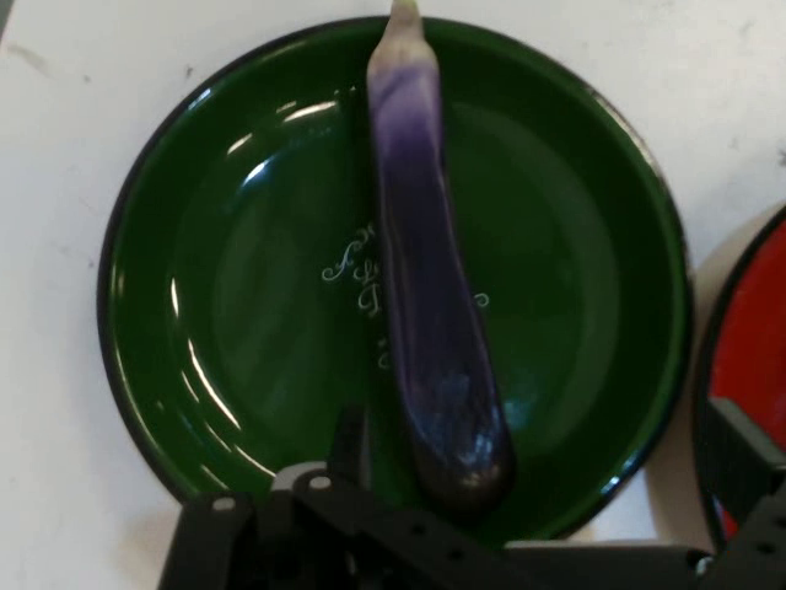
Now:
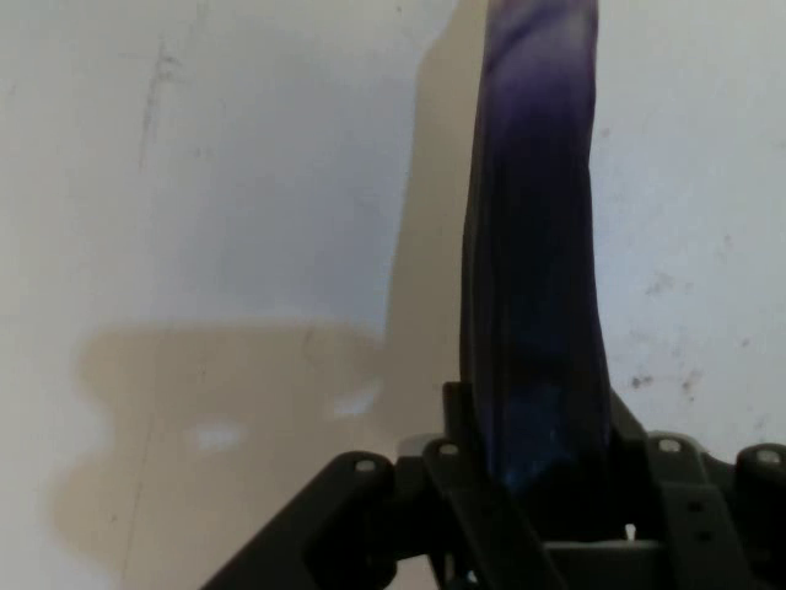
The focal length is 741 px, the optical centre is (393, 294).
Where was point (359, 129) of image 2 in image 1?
out of view
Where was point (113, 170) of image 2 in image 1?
out of view
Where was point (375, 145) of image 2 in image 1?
out of view
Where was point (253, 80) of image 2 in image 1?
out of view
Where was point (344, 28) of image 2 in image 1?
out of view
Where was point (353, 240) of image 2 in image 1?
out of view
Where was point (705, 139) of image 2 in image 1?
out of view
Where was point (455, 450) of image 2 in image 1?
on the gripper
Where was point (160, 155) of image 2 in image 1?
out of view
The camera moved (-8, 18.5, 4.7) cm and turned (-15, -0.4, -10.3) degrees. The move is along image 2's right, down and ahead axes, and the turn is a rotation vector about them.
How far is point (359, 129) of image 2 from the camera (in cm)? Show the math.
Same point in image 1: out of view, so can't triangulate
Depth by eye ≈ 25.3 cm
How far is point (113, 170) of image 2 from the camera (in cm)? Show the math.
Same point in image 1: out of view, so can't triangulate
Depth by eye ≈ 25.3 cm
